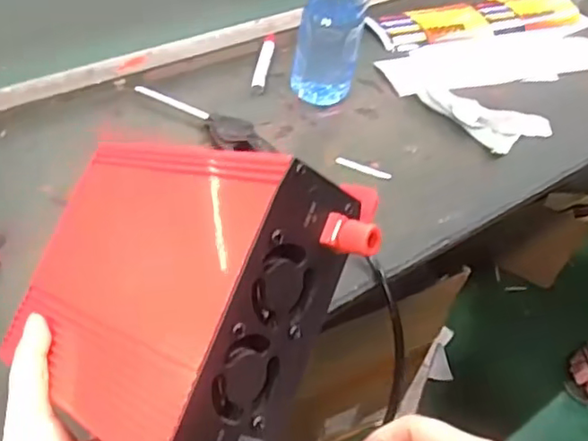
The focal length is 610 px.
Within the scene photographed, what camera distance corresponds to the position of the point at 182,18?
3.932 feet

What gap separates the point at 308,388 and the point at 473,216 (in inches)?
23.51

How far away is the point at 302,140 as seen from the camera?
66.7 cm

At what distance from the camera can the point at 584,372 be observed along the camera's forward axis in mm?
1288

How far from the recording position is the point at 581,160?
2.296 ft

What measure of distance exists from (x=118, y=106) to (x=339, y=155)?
249 millimetres

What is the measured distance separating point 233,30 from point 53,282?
0.519 meters

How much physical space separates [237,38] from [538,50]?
404 millimetres

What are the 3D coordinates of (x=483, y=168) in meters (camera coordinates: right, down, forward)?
(0.204, -0.056, 0.665)

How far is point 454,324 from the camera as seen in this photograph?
137.9 centimetres

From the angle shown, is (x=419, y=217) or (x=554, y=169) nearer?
(x=419, y=217)

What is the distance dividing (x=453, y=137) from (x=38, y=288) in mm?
492

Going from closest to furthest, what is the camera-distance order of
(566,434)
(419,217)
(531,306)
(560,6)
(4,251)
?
(4,251) → (419,217) → (560,6) → (566,434) → (531,306)

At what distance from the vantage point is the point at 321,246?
0.902 feet

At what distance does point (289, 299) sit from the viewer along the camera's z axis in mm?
267

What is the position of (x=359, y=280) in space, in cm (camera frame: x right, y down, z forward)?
(5.8, 5.3, 54.0)

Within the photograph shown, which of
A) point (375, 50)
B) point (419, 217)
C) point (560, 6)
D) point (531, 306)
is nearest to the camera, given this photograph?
point (419, 217)

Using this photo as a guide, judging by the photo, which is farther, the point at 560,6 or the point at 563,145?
the point at 560,6

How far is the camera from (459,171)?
65.6 cm

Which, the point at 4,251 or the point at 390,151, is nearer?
the point at 4,251

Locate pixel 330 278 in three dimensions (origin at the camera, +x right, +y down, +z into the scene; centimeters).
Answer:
(1.7, 2.7, 28.3)

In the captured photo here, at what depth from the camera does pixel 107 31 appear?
1151mm

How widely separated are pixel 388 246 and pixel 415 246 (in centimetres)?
2.8
